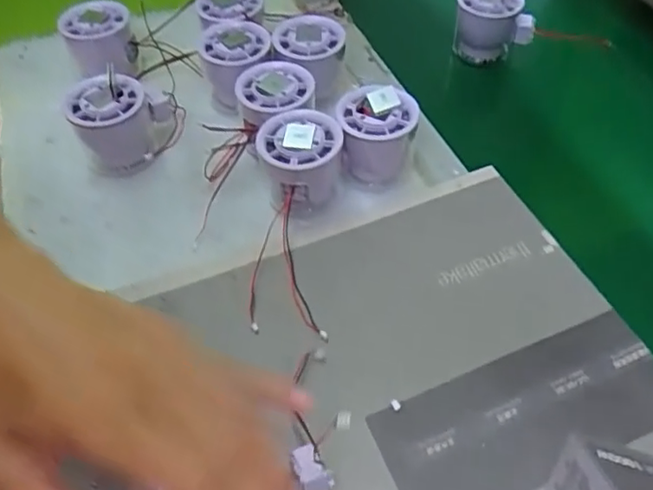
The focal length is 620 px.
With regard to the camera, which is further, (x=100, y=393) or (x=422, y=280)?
(x=422, y=280)

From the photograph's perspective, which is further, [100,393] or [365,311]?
[365,311]

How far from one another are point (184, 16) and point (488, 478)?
0.43 meters

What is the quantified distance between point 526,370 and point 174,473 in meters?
0.22

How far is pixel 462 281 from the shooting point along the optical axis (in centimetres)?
40.7

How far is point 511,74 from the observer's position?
58.6 centimetres

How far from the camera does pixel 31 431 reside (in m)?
0.23

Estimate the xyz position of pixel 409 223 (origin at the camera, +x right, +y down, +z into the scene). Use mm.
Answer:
(57, -15, 431)

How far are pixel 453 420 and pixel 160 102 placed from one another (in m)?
0.31

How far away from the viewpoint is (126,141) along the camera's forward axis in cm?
46.2

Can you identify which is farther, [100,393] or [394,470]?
[394,470]

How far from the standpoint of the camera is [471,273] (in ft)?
1.34

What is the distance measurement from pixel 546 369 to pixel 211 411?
0.21 meters

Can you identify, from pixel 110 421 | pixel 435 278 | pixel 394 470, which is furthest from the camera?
pixel 435 278

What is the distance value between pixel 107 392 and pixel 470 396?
0.697 feet

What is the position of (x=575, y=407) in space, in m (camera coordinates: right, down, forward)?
(0.139, 0.091, 0.346)

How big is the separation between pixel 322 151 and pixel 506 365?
7.14 inches

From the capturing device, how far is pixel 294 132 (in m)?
0.42

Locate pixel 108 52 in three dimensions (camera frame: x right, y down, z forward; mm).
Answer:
(-187, -166, 534)

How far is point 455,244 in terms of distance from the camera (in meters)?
0.42

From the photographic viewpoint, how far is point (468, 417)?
1.134ft

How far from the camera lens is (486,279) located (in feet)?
1.33

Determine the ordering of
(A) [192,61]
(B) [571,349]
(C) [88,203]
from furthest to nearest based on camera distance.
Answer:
(A) [192,61] > (C) [88,203] > (B) [571,349]
